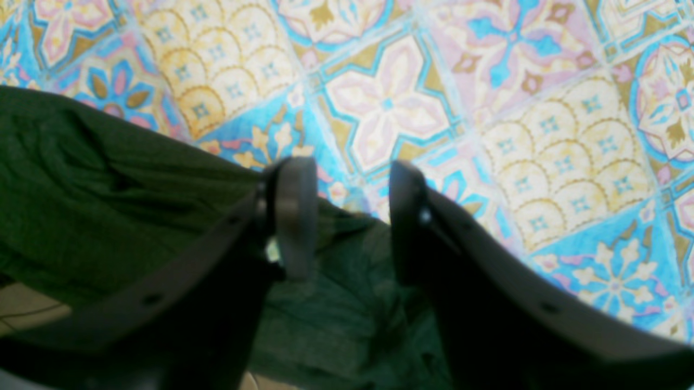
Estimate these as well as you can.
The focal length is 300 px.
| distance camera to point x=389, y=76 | 20 cm |
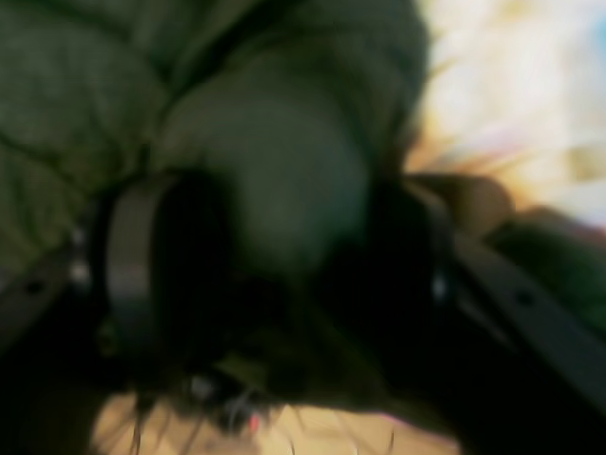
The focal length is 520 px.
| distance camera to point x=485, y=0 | 10 cm |
